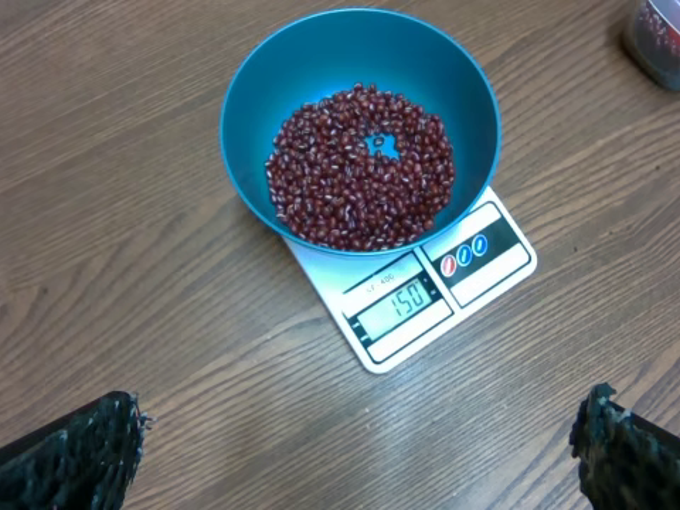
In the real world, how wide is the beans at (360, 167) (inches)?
5.2 inches
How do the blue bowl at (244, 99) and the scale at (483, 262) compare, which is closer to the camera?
The blue bowl
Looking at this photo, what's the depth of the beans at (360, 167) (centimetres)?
32.3 centimetres
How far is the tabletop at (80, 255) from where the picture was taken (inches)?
14.0 inches
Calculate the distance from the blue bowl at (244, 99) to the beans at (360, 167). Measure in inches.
3.5 inches
